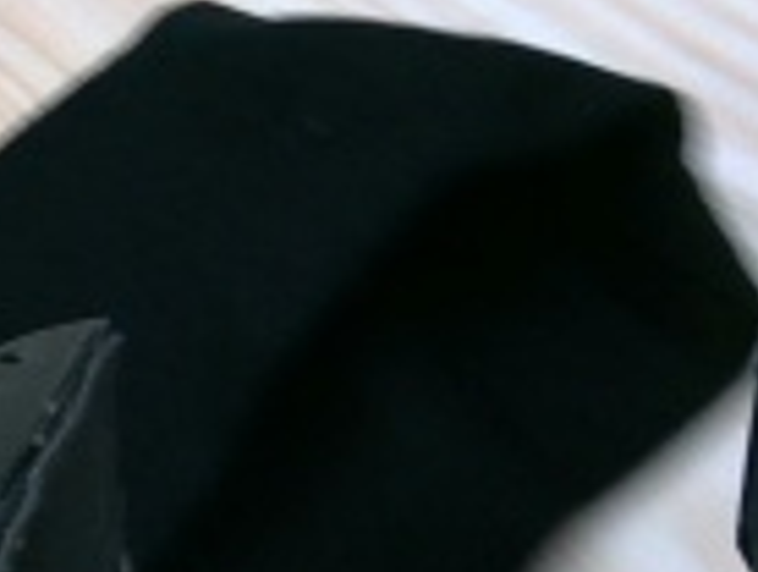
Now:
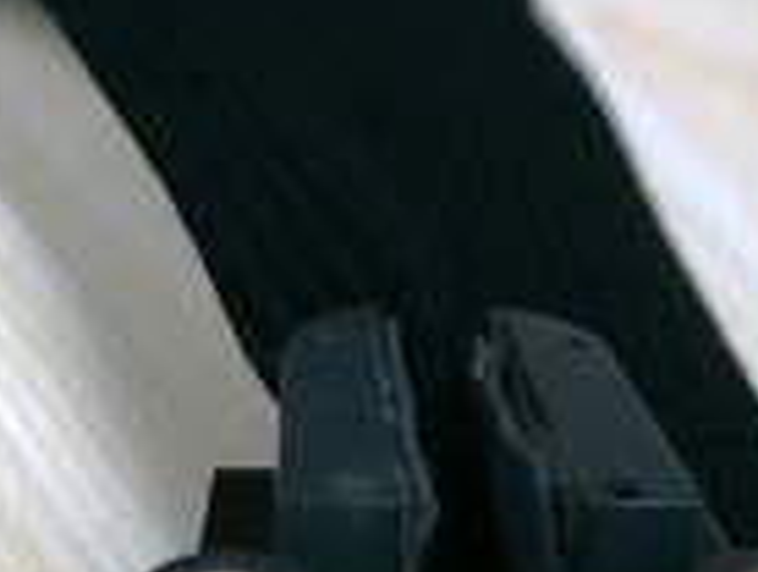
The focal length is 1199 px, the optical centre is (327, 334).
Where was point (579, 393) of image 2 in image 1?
on the gripper
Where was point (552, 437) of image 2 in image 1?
on the gripper
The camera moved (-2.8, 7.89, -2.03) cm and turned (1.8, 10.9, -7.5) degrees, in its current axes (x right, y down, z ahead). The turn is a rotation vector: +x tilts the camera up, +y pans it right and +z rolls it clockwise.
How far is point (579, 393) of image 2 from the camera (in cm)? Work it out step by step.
Match in image 1: it moves with the camera, so can't triangulate
Estimated depth ≈ 8.8 cm
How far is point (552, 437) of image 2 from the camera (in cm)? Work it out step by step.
Match in image 1: it moves with the camera, so can't triangulate
Estimated depth ≈ 8.4 cm
